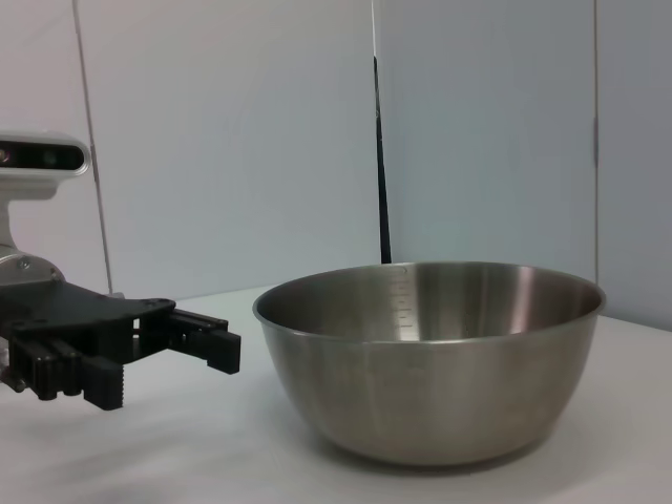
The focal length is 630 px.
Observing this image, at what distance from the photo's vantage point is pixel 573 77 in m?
0.658

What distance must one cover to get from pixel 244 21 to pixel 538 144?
1.401 ft

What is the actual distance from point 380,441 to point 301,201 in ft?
2.083

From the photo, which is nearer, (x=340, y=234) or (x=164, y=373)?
(x=164, y=373)

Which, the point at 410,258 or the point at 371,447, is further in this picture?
the point at 410,258

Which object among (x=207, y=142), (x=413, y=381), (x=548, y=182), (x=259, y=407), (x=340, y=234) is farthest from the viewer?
(x=340, y=234)

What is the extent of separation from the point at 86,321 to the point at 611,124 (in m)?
0.524

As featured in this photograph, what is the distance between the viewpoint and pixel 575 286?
421 millimetres

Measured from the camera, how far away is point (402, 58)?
939 millimetres

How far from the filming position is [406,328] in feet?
1.705

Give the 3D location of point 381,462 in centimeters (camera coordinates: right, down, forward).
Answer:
(2.4, 12.8, 39.1)

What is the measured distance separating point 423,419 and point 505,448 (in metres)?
0.060

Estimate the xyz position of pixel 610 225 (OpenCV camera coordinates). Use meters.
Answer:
(0.269, -0.028, 0.644)

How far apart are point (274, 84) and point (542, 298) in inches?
22.85

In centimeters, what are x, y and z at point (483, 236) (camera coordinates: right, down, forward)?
(18.4, -2.2, 83.3)

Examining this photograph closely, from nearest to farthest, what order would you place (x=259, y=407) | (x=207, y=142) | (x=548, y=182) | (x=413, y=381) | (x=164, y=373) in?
(x=413, y=381) → (x=259, y=407) → (x=164, y=373) → (x=548, y=182) → (x=207, y=142)

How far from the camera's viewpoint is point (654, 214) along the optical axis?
59.8 cm

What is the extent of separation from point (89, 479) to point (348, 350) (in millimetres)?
190

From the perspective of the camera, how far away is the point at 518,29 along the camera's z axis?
71.8 centimetres

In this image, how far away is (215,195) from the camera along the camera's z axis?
88.8 cm

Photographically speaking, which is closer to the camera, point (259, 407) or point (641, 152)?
point (259, 407)

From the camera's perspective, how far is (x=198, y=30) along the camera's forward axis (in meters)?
0.838

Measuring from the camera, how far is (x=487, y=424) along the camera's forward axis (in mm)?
338
